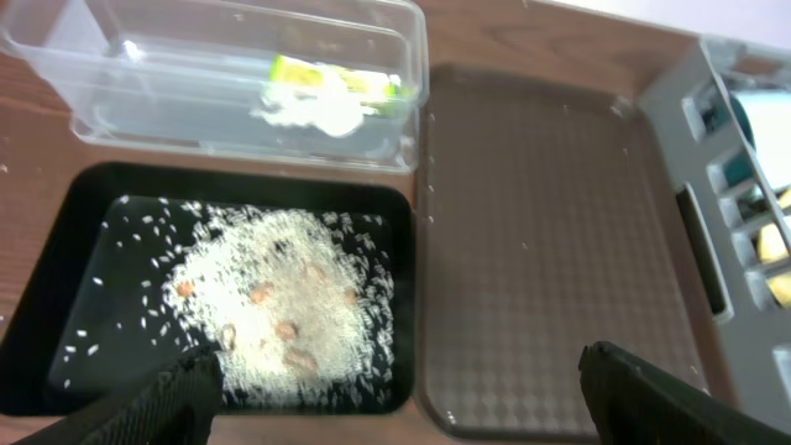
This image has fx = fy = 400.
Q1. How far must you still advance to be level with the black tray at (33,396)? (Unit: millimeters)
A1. around 118 mm

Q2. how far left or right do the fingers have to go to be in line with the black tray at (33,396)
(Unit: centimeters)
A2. 24.5 cm left

